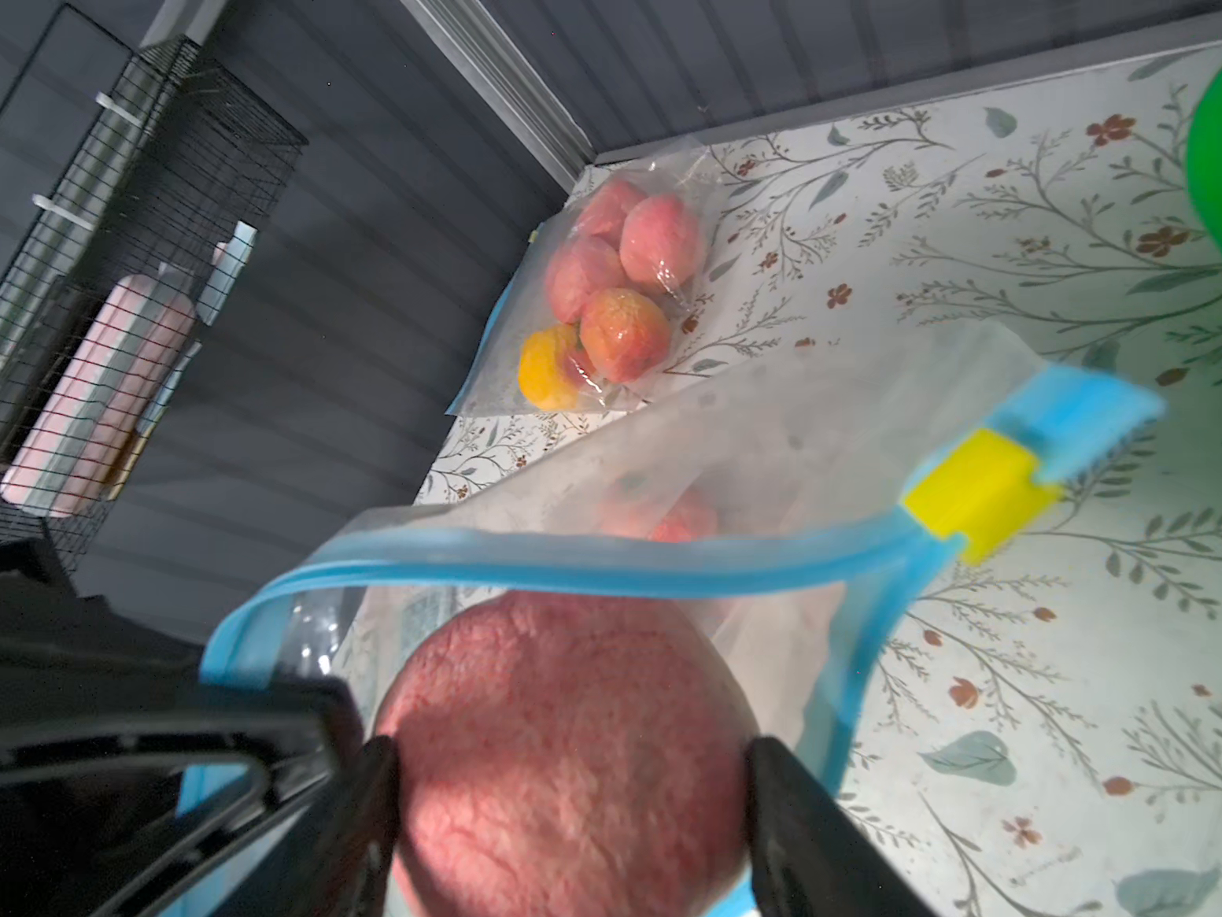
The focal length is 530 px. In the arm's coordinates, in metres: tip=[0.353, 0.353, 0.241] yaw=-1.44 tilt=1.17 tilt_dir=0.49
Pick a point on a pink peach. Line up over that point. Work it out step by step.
Pink peach: at (566, 761)
Going straight down, the gripper lands at: (583, 765)
Error right in the image ≈ 0.008 m (measured in the arm's xy plane; from this camera angle, the point appears left of the landing spot)
Error up in the image ≈ -0.001 m
Image right, in the arm's axes = (cos(yaw), sin(yaw)) = (cos(-1.44), sin(-1.44)) = (0.130, -0.991)
Image up, in the arm's axes = (-sin(yaw), cos(yaw)) = (0.991, 0.130)
Move = error right · image right + error up · image up = 0.008 · (0.130, -0.991) + (-0.001) · (0.991, 0.130) = (0.000, -0.008) m
Goal = tip + move = (0.353, 0.353) + (0.000, -0.008) = (0.353, 0.345) m
Length of the move = √(0.000² + (-0.008)²) = 0.008 m
Lined up already (within 0.02 m)? 0.008 < 0.02, so yes
